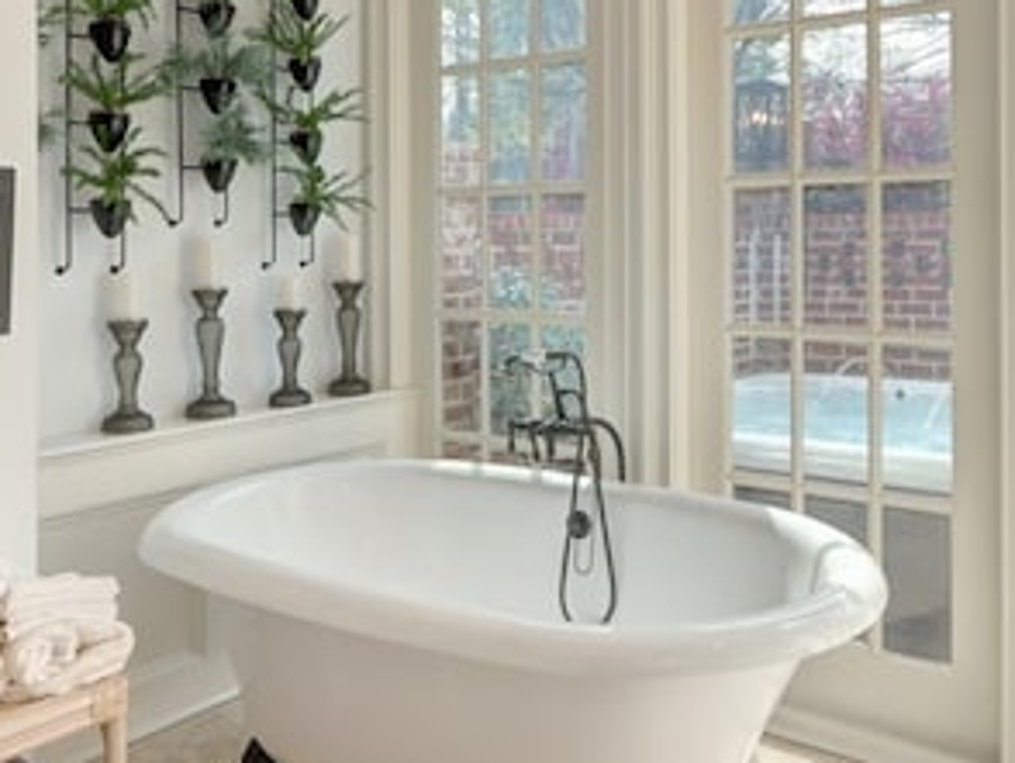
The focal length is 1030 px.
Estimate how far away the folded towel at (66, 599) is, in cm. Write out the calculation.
Endpoints: (0, 601), (120, 593)
Real size ≈ 17.2 cm
Size in the image = √((120 - 0)² + (601 - 593)²) = 120 px
Distance from the camera = focal length × real size / size in the image = 1030 × 17.2 / 120 = 147.6 cm
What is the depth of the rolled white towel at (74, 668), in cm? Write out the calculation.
Endpoints: (5, 674), (134, 647)
Real size ≈ 18.5 cm
Size in the image = √((134 - 5)² + (674 - 647)²) = 132 px
Distance from the camera = focal length × real size / size in the image = 1030 × 18.5 / 132 = 144.4 cm
